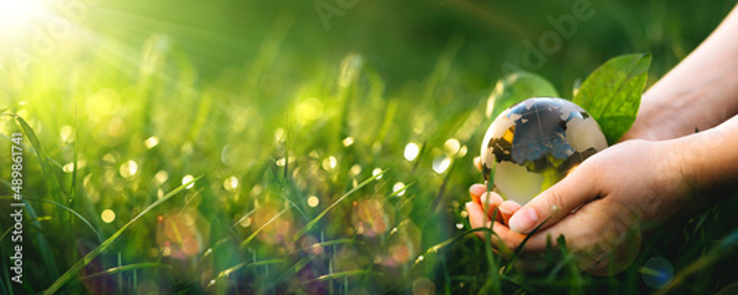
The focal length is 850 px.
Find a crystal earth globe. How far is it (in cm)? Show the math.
Location: (538, 146)
Edge pixels: (484, 174), (591, 117)
Size in the image = sqrt((591 - 484)^2 + (174 - 117)^2) = 121 px
Physical size ≈ 7.7 cm
Depth = focal length * physical size / size in the image = 850 * 7.7 / 121 = 54.1 cm
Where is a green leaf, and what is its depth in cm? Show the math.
Location: (614, 93)
Edge pixels: (599, 126), (636, 53)
Size in the image = sqrt((636 - 599)^2 + (126 - 53)^2) = 82 px
Physical size ≈ 5.7 cm
Depth = focal length * physical size / size in the image = 850 * 5.7 / 82 = 59.1 cm
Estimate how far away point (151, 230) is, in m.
0.562
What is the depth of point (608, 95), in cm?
59.5
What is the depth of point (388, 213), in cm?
58.4
